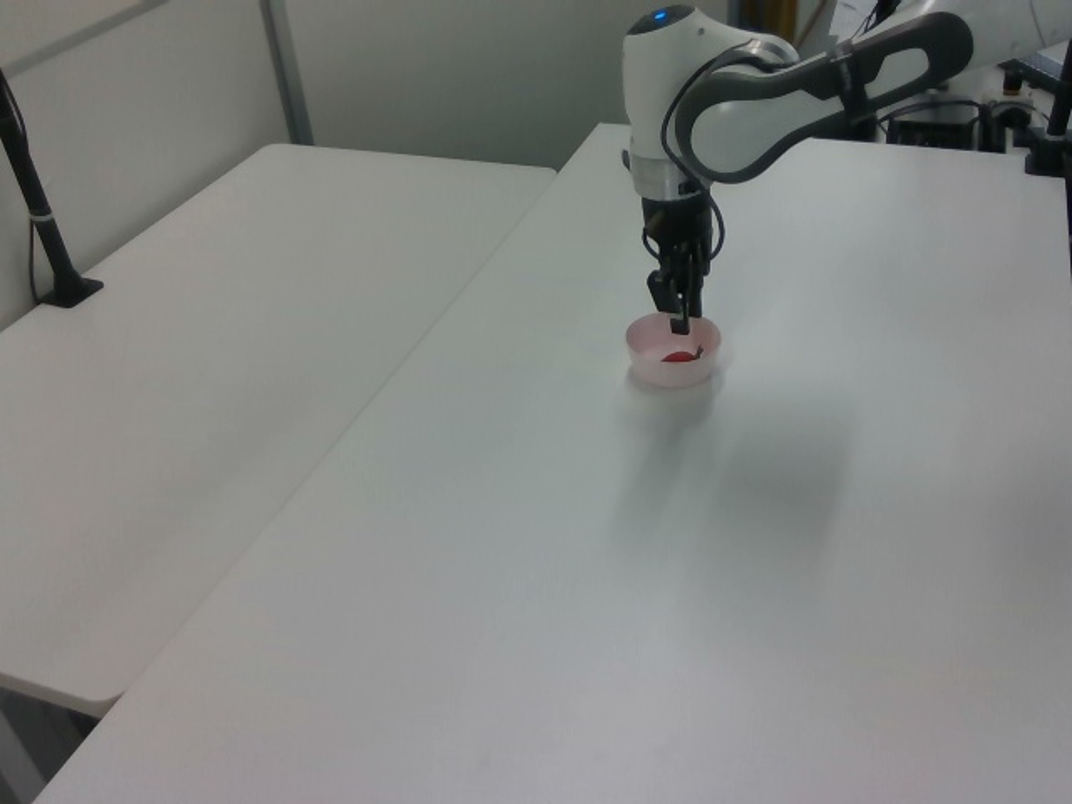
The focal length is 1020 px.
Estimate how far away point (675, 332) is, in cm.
118.8
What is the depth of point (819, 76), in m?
0.876
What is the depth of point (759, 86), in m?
0.897
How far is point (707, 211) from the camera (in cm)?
110.3
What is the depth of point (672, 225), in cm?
109.4
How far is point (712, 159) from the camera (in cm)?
93.3
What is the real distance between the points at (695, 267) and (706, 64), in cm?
25.1
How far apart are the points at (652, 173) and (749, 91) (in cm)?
17.7
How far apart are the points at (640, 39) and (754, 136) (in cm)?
16.5
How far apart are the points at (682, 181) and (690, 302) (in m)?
0.190
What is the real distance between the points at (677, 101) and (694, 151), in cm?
9.4
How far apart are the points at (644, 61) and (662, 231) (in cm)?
18.7
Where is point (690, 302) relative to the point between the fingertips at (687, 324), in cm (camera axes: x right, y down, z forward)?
0.4, -2.6, -0.1
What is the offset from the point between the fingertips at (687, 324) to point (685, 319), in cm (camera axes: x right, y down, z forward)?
-0.7, -0.3, -3.3
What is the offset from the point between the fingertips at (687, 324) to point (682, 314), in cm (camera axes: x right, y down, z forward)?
-1.1, -0.9, -3.8
